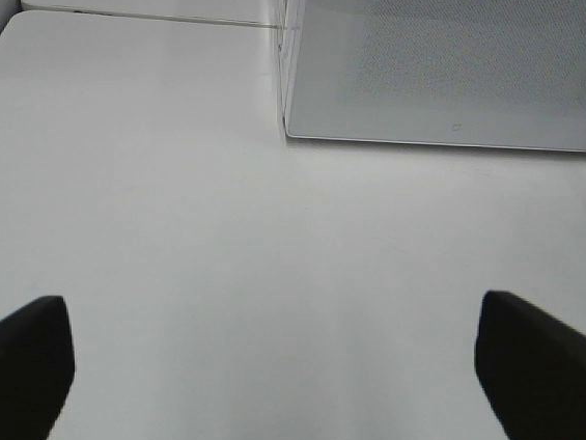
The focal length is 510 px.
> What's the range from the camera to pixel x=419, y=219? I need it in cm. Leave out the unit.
47.2
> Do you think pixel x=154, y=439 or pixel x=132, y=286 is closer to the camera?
pixel x=154, y=439
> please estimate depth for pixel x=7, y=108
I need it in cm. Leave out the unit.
51.6
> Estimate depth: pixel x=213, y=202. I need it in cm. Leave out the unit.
46.4
